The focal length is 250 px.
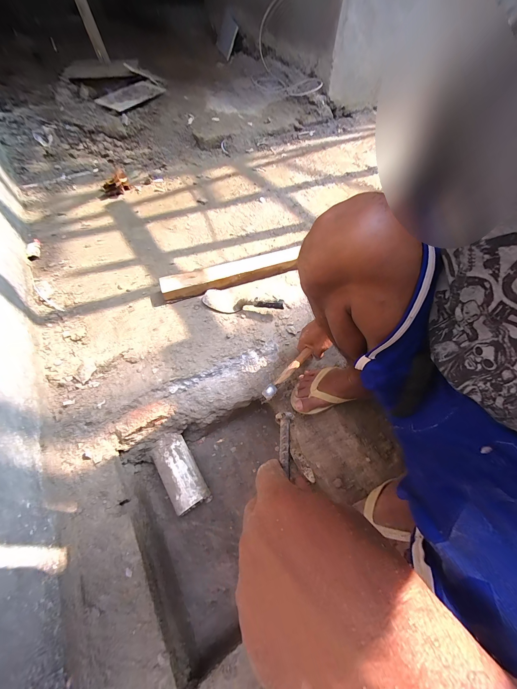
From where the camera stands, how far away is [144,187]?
49.68 inches

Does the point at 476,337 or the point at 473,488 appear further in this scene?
the point at 476,337

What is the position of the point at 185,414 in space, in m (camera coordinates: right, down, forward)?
(-0.196, 0.188, 0.683)

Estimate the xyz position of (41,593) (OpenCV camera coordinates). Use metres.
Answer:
(-0.322, 0.369, 0.377)

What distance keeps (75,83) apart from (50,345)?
1553 millimetres

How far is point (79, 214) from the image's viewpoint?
108.4 centimetres

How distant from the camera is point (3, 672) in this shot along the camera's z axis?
11.32 inches

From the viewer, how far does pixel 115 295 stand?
84.2 centimetres

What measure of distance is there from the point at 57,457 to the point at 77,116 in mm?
1638

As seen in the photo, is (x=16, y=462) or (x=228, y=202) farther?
(x=228, y=202)

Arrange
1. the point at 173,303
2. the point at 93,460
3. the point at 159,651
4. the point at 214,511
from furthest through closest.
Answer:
the point at 173,303 > the point at 214,511 > the point at 93,460 > the point at 159,651

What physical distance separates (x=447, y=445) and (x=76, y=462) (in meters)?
0.704

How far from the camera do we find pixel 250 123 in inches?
65.10

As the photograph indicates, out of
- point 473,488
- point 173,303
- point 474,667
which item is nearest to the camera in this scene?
point 474,667

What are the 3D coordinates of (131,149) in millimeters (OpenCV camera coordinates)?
(-684, -1057, 1376)

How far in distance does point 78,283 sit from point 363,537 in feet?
3.371

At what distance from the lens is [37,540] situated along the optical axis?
16.20 inches

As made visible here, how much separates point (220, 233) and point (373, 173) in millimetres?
976

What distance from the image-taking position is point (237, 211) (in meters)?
1.175

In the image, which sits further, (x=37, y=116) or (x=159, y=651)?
(x=37, y=116)

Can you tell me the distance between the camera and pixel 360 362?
37.0 cm

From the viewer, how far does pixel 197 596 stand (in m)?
0.607

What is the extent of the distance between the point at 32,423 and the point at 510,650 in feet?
2.372
